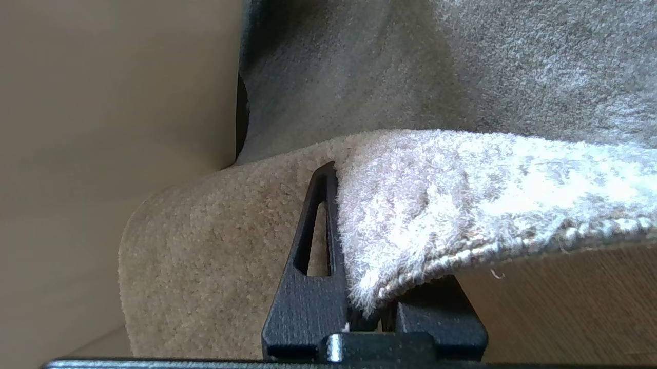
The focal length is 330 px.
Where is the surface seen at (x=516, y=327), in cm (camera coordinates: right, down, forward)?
(16.4, 12.3, 28.8)

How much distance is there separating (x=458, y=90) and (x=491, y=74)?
2.9cm

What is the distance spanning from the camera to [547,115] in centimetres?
21.0

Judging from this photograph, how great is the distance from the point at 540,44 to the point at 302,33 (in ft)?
0.841

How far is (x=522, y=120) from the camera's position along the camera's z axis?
22.3cm

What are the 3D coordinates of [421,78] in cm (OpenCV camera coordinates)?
(7.7, -9.1, 27.4)

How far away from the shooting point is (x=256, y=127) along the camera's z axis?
1.819 ft

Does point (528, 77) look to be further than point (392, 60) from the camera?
No

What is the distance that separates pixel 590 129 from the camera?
0.194m

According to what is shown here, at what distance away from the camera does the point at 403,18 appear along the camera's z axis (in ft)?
0.877

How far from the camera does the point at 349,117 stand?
0.366 m

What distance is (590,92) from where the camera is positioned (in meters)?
0.188

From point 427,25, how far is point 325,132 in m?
0.190

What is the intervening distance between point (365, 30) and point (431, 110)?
0.325 feet

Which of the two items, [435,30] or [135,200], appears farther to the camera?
[135,200]

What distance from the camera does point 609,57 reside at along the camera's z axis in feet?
0.577

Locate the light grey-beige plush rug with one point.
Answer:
(462,205)

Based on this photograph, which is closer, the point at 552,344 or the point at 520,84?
the point at 520,84
